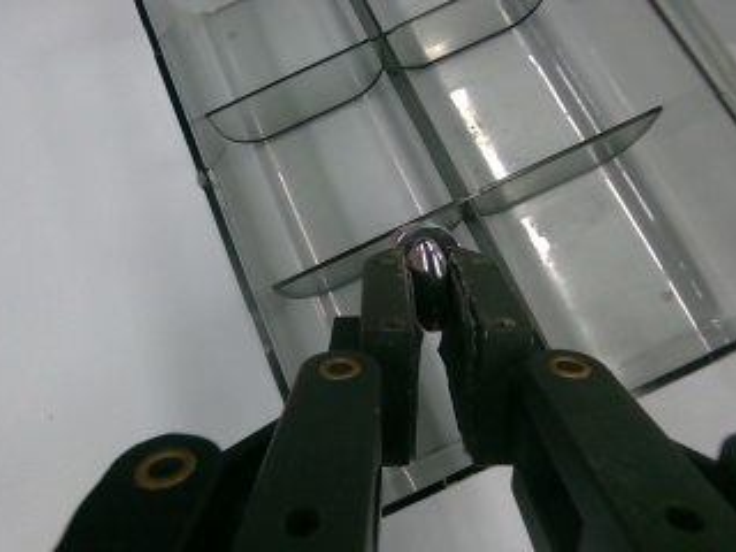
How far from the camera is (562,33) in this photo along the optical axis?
0.165 metres

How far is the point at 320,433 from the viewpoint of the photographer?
59mm

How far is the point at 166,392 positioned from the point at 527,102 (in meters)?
0.151

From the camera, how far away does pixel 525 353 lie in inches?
2.90

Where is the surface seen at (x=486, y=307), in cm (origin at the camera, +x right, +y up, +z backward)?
(1.9, -0.5, -7.8)

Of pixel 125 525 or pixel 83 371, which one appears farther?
pixel 83 371

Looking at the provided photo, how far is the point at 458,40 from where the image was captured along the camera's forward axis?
16.7 cm

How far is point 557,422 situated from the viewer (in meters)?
0.059

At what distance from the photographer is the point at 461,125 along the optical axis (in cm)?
16.5

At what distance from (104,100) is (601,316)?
19.2cm

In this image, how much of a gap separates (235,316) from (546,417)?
122 mm

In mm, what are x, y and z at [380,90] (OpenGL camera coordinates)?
(5, 64, -172)

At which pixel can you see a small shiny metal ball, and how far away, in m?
(428, 256), 0.097 m

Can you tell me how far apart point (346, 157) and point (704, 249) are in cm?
11.6

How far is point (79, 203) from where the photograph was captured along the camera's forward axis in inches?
7.28

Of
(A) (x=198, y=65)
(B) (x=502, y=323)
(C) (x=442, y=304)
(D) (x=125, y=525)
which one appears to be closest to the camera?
(D) (x=125, y=525)

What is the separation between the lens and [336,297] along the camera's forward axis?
15.9 cm

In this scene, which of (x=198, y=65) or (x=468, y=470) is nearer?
(x=468, y=470)
